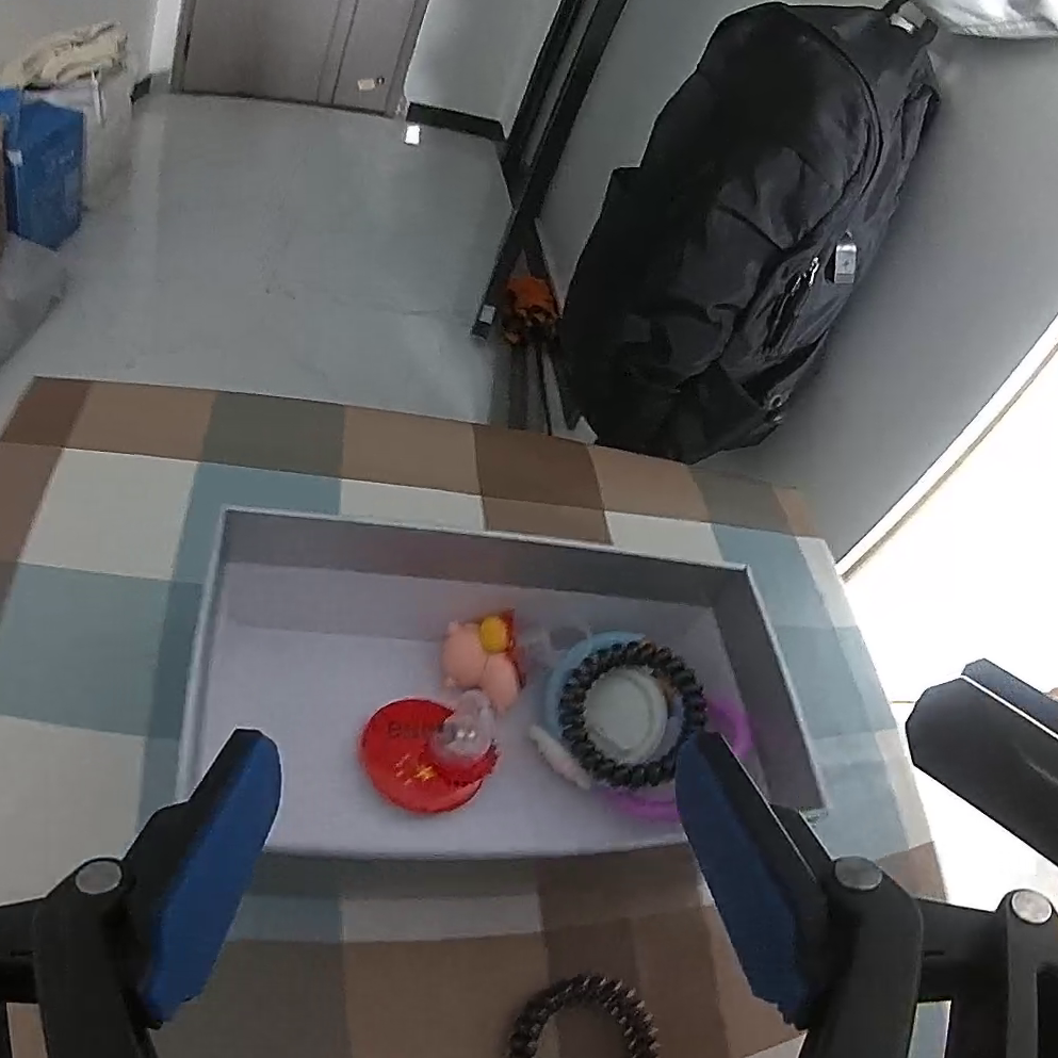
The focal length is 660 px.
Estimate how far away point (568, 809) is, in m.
0.217
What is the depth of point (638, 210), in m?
0.495
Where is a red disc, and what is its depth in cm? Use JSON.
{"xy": [395, 738], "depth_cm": 21.0}
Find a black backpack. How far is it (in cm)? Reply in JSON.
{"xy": [727, 253], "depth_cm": 40.9}
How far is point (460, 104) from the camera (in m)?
1.914
